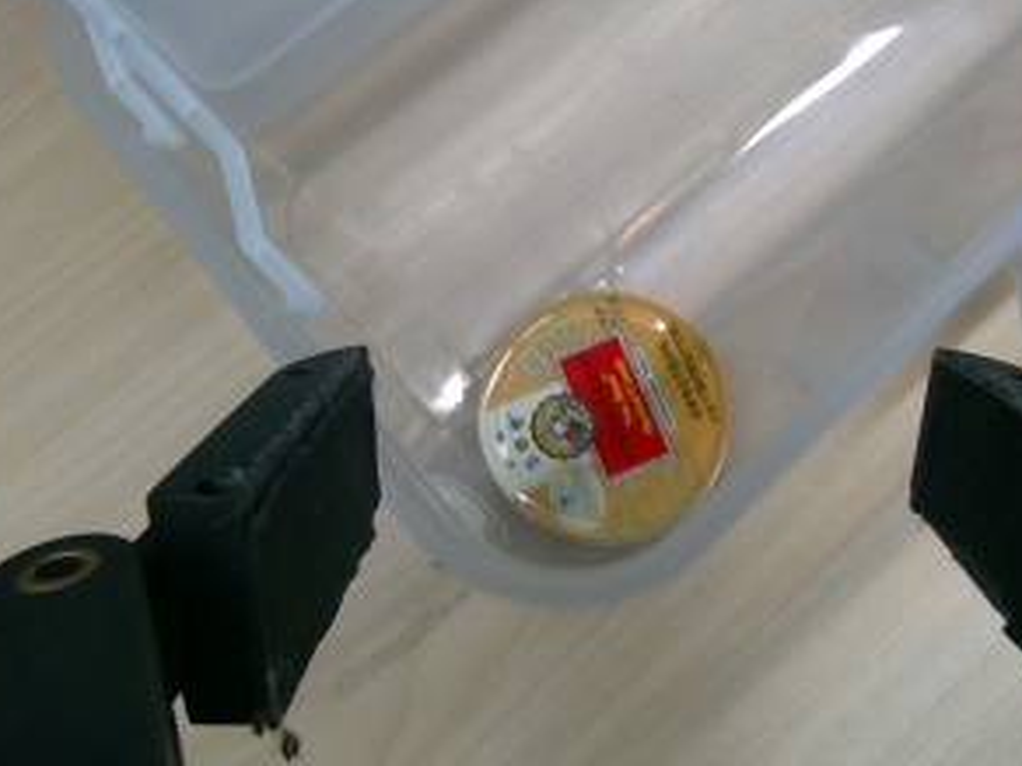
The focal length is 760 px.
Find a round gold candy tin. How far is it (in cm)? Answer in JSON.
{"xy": [603, 410], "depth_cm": 21.0}
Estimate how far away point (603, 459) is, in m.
0.206
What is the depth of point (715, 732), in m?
0.210
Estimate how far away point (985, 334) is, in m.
0.234
